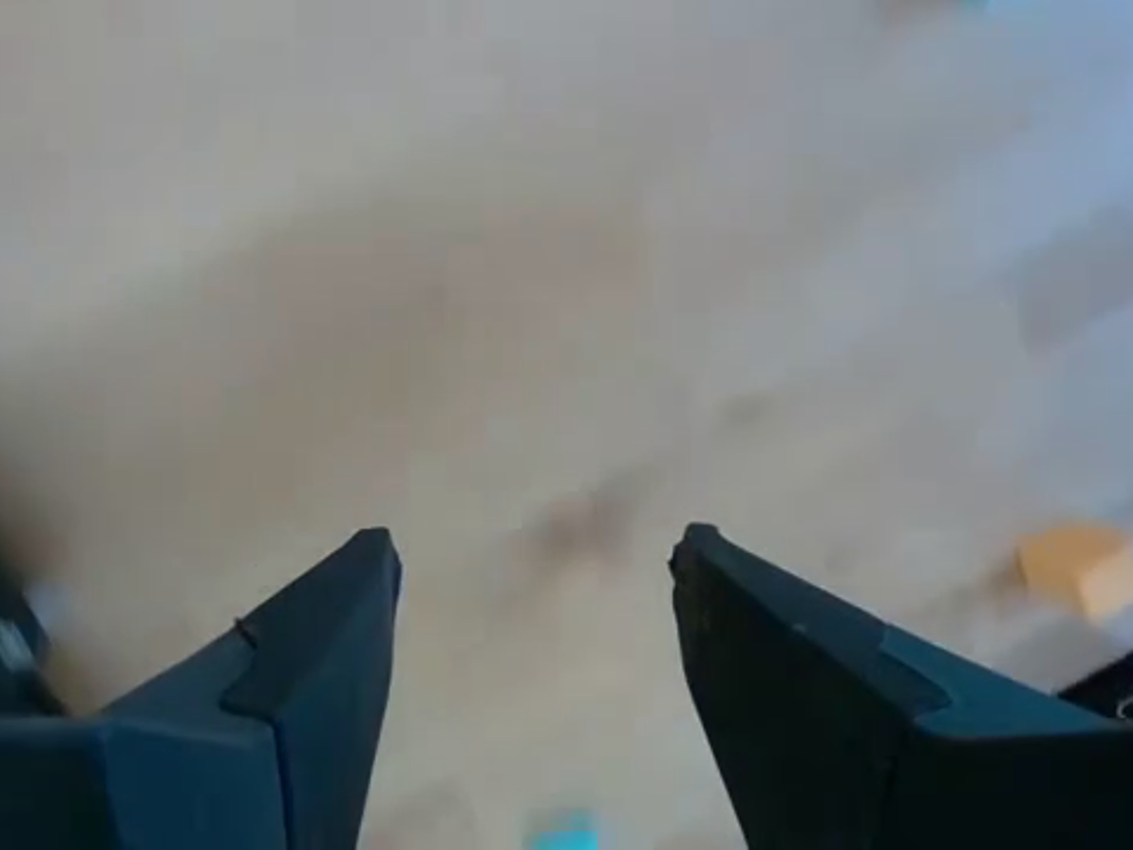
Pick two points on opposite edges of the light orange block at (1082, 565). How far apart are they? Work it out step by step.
Actual size ≈ 4.1 cm
Edge pixels: (1082, 525), (1082, 615)
Apparent size = 615 - 525 = 90 px
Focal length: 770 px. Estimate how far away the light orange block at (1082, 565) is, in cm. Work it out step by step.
Distance = focal length · actual size / apparent size = 770 · 4.1 / 90 = 35.1 cm
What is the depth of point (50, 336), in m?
0.241
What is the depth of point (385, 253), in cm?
25.8
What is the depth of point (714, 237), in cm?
28.4
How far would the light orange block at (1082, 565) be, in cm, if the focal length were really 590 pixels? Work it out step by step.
Distance = focal length · actual size / apparent size = 590 · 4.1 / 90 = 26.9 cm
